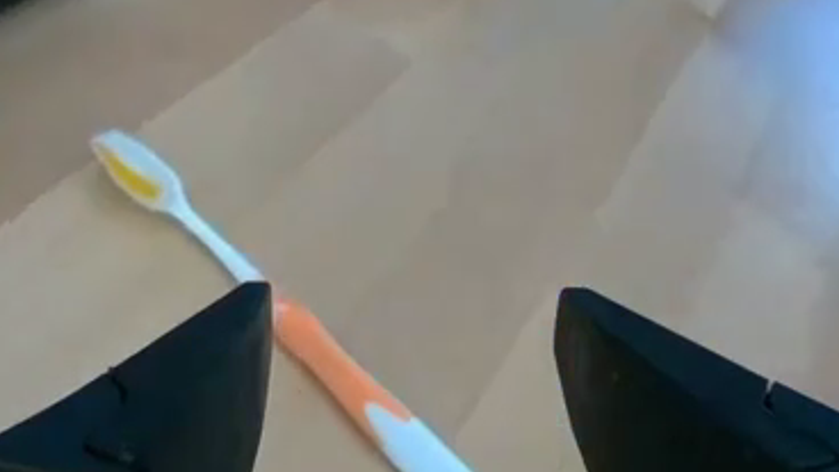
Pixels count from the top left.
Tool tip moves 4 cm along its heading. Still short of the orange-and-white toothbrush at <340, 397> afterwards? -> Yes
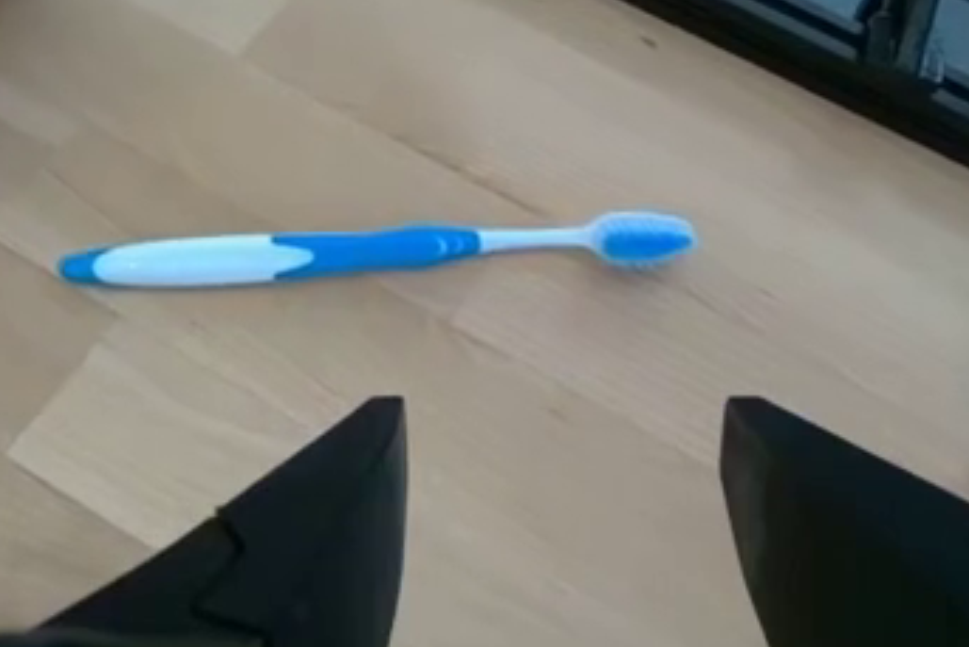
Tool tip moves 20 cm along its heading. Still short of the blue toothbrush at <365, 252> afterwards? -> No
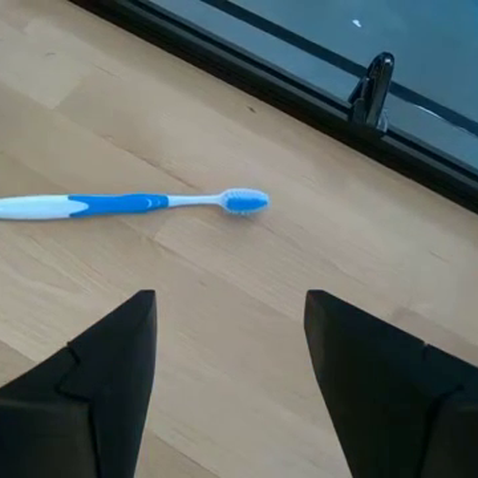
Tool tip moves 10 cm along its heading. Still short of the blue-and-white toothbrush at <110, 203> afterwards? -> Yes
